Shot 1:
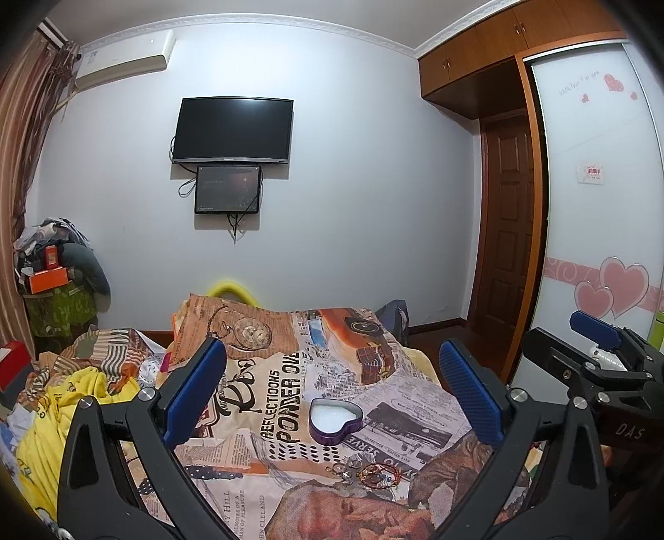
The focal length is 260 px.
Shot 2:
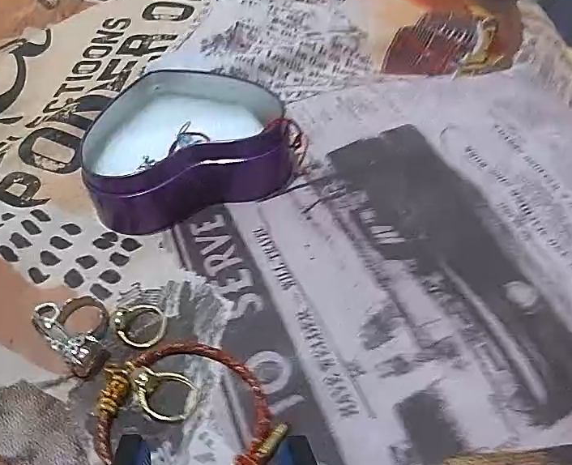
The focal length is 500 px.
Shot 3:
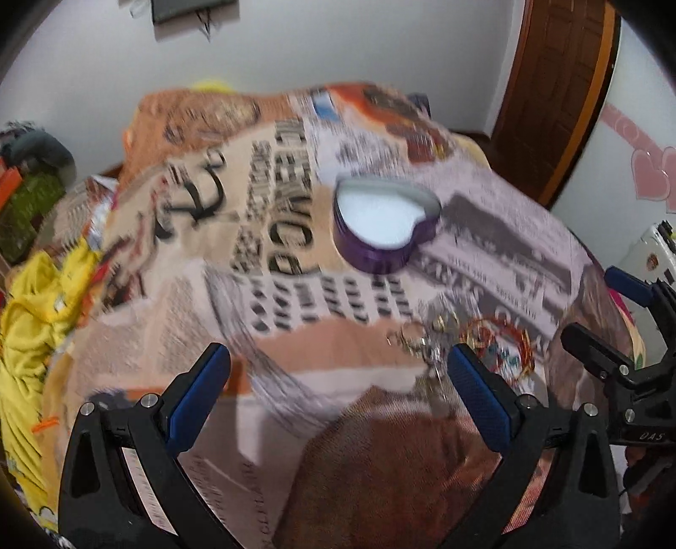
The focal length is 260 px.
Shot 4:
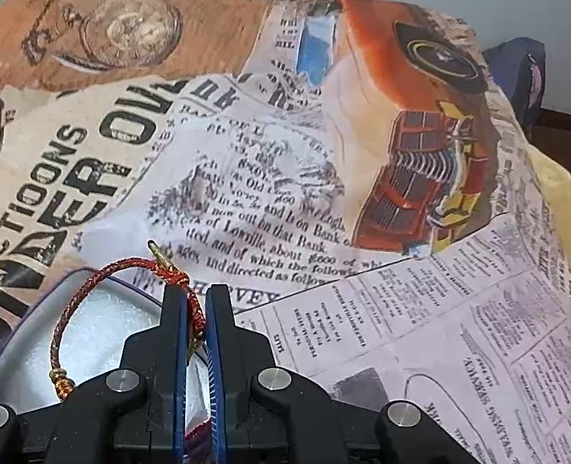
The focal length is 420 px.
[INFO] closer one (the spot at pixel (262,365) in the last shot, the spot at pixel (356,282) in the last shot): The spot at pixel (262,365) in the last shot.
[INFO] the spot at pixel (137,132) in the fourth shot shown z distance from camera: 0.27 meters.
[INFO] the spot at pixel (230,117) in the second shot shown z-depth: 0.25 meters.
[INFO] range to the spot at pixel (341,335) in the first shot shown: 0.87 meters.
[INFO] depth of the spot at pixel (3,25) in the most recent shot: 0.43 meters.
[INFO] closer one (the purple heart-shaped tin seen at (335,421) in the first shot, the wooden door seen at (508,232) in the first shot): The purple heart-shaped tin.
